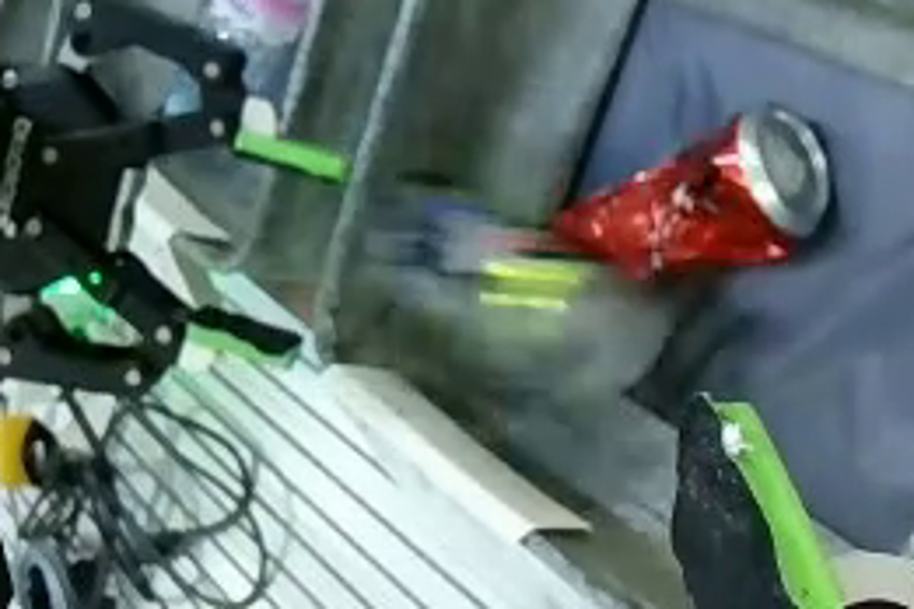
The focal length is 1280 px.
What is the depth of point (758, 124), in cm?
44.2
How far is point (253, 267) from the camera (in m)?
0.611
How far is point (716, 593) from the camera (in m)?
0.127
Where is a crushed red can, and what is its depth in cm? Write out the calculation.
Pixel: (740, 201)
Edge pixels: (672, 159), (728, 264)
Apparent size = √((728 - 672)² + (264 - 159)²) = 119 px
Physical size ≈ 4.5 cm
Distance = focal length × physical size / apparent size = 1280 × 4.5 / 119 = 48.4 cm
